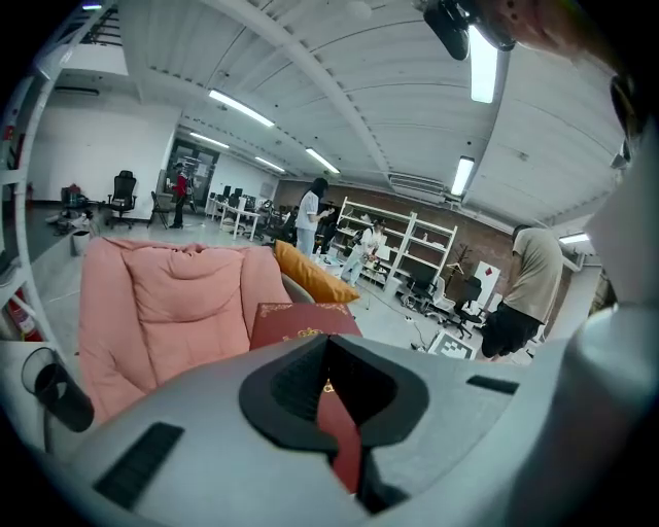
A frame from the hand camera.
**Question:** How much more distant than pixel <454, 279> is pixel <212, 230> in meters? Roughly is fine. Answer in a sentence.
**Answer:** Pixel <212, 230> sits 0.5m further back.

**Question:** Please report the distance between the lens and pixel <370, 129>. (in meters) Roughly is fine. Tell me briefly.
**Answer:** About 2.2m.

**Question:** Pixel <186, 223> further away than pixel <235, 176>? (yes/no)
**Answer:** No

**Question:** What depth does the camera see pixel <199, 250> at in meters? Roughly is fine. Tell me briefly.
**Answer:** Roughly 0.4m from the viewpoint.

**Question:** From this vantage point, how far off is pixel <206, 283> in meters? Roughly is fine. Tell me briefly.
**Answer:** Approximately 0.4m.

